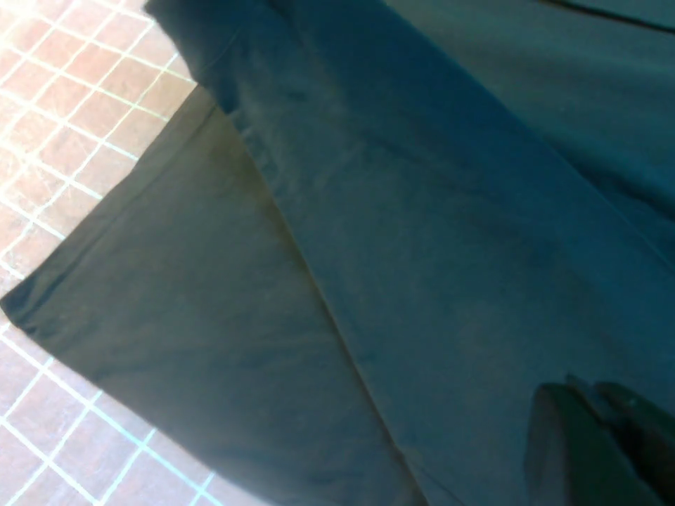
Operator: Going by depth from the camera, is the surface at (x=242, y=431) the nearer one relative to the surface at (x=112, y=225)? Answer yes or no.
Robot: Yes.
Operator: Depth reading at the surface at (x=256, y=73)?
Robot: Approximately 19.3 in.
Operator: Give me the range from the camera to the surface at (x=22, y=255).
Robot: Approximately 18.6 in.
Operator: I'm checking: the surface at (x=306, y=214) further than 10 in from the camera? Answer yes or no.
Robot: Yes.
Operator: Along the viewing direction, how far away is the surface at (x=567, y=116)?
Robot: Approximately 16.5 in.
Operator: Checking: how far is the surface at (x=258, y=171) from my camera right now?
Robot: Approximately 18.1 in.
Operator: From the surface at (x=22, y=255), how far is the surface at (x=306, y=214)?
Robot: Approximately 8.5 in.
